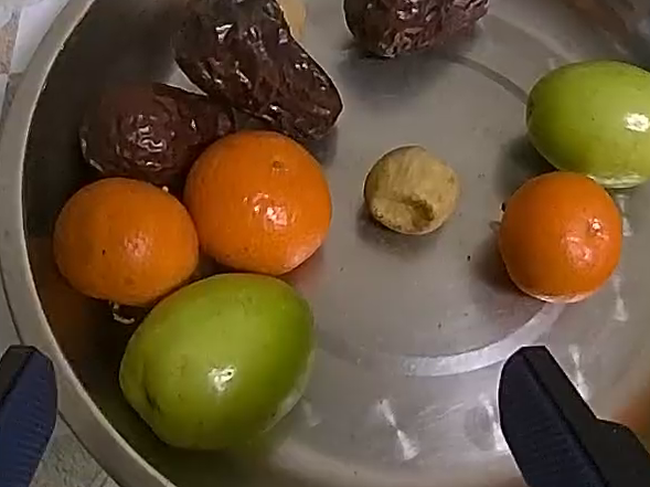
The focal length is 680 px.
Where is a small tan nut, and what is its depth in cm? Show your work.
Pixel: (409, 188)
Edges: (368, 171), (452, 213)
Size in pixels = √((452 − 368)² + (213 − 171)²) = 94 px
Physical size ≈ 2.6 cm
Depth = focal length × physical size ÷ size in pixels = 680 × 2.6 ÷ 94 = 18.8 cm
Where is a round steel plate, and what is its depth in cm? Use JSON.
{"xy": [441, 356], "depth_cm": 17.8}
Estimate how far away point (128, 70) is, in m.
0.209
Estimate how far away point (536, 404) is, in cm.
9.4
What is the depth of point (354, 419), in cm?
17.0
